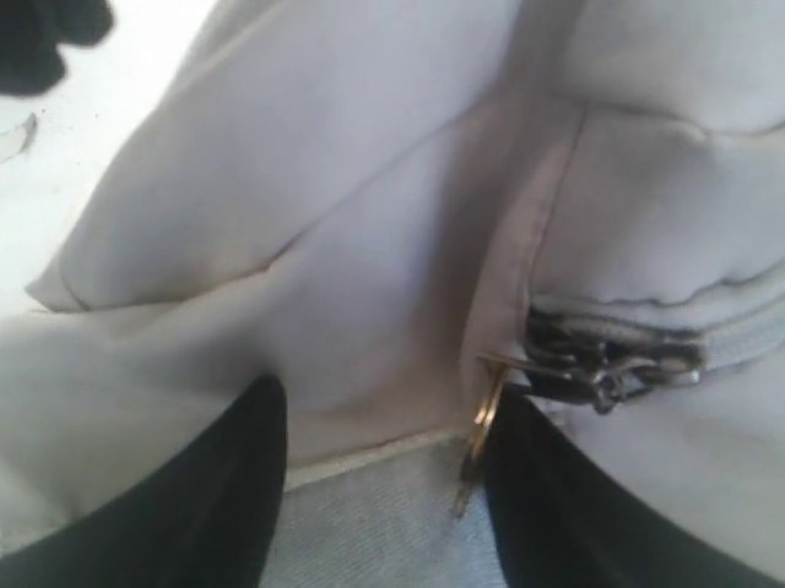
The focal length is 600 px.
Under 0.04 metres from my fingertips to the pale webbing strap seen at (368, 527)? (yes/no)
Yes.
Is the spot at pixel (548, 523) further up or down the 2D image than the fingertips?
Down.
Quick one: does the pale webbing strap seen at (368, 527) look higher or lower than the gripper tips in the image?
Lower.
